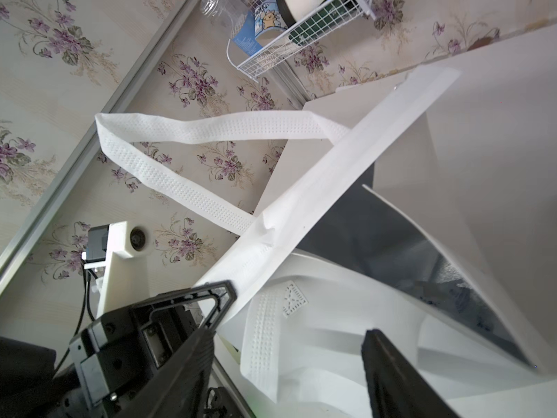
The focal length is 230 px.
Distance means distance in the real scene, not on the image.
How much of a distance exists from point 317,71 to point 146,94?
0.458 m

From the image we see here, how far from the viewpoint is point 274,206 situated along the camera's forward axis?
19.1cm

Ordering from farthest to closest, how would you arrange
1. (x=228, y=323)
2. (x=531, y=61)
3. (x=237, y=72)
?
1. (x=237, y=72)
2. (x=531, y=61)
3. (x=228, y=323)

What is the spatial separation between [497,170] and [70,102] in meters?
0.729

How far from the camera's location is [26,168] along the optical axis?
433mm

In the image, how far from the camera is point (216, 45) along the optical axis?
617 millimetres

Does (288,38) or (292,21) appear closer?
(292,21)

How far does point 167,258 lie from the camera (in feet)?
1.965

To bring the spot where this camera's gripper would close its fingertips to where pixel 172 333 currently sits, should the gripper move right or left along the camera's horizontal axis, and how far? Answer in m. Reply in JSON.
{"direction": "left", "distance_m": 0.086}

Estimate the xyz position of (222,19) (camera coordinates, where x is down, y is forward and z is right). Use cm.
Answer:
(-32.2, 42.6, -10.1)

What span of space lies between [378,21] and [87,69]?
0.608 metres

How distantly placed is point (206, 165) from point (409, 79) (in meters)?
0.564

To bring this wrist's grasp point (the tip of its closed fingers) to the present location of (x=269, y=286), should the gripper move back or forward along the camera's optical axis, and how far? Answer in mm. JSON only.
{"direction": "forward", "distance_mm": 89}

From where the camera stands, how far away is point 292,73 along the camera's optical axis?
2.380 ft

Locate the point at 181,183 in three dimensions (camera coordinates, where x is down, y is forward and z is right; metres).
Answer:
(-0.017, 0.167, -0.068)

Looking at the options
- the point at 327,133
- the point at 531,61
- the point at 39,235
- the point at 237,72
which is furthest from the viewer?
the point at 237,72

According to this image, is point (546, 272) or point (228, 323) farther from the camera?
point (546, 272)

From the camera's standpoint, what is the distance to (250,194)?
721 mm

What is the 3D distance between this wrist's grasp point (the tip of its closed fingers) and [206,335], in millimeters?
32

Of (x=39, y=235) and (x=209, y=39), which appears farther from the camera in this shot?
(x=209, y=39)

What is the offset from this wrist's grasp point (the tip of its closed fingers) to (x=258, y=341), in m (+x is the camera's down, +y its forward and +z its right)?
(0.040, 0.075, -0.017)

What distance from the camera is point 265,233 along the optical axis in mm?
189

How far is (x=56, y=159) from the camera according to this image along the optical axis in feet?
1.497

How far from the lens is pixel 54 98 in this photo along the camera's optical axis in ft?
1.463

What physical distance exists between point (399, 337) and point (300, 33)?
43.1 cm

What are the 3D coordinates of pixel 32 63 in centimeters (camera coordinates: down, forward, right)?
(-24.1, 42.4, -43.8)

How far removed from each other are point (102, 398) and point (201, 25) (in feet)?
2.301
